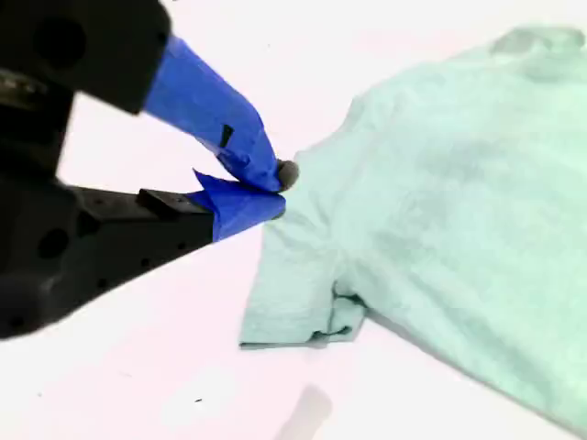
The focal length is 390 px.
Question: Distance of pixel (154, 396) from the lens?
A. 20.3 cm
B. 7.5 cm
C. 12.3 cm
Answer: A. 20.3 cm

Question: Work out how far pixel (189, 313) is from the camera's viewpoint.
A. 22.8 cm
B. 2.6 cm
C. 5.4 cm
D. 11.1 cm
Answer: A. 22.8 cm

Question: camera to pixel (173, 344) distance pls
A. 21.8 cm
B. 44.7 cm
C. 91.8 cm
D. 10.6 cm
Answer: A. 21.8 cm

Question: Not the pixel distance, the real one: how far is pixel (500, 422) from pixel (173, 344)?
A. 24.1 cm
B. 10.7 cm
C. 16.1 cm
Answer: C. 16.1 cm

